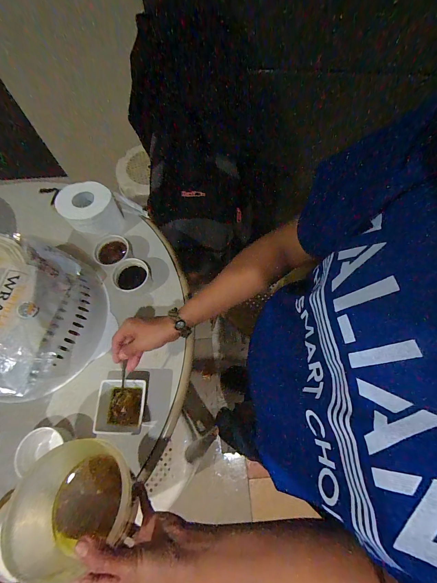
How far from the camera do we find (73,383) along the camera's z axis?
49.9 centimetres

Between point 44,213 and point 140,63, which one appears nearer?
point 140,63

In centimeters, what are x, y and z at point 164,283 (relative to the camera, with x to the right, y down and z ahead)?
(-12.1, -1.7, 57.1)

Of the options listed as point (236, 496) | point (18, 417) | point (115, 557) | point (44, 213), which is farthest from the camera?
point (236, 496)

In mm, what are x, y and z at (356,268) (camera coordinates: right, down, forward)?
(110, -18, 202)

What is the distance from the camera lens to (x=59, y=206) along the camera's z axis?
20.37 inches

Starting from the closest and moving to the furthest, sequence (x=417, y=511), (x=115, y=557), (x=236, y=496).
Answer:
(x=417, y=511) < (x=115, y=557) < (x=236, y=496)

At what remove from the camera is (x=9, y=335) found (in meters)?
0.372

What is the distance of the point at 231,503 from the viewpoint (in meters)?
1.006

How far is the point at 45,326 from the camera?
0.393 metres

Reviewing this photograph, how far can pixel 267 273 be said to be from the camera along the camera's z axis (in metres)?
0.387

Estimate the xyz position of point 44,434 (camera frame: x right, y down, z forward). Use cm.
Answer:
(-31.1, 25.6, 45.5)

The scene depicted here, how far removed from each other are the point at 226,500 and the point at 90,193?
1180 mm

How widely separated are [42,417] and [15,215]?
0.467m

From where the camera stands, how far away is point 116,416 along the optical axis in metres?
0.442

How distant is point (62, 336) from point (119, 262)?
0.612 feet

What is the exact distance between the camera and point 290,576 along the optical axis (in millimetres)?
248

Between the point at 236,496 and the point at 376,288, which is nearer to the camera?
the point at 376,288

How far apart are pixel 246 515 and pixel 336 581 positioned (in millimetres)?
967

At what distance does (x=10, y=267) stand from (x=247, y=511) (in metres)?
1.172

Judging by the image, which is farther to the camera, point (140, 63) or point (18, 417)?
point (18, 417)

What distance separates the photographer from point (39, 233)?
0.615 metres

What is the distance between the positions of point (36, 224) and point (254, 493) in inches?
48.08
